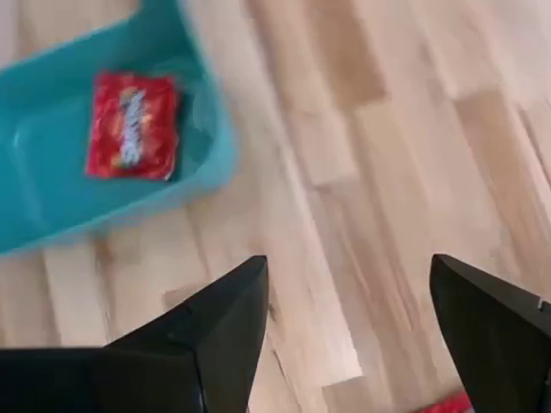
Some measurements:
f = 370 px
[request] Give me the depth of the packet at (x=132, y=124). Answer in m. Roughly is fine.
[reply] 0.31 m
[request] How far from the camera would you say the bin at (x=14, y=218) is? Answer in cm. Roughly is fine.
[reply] 32 cm
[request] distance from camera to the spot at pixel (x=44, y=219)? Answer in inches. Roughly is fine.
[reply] 13 in
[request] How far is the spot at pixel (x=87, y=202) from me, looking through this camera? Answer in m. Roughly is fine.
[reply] 0.32 m
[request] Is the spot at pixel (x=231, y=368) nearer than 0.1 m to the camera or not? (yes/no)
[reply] yes
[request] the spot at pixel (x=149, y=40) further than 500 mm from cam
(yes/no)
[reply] no
